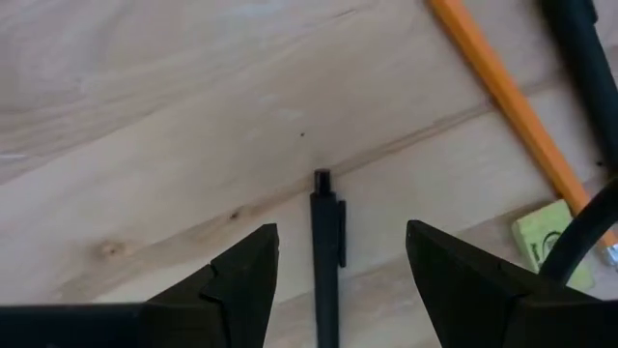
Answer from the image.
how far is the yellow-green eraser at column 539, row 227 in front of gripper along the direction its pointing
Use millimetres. 11
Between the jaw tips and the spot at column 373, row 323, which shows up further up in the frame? the jaw tips
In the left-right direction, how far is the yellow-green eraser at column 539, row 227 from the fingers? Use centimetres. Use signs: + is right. 8
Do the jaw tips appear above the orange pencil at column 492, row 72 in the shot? no
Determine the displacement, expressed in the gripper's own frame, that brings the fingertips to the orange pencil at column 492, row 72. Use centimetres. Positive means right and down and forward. (5, -5, 2)
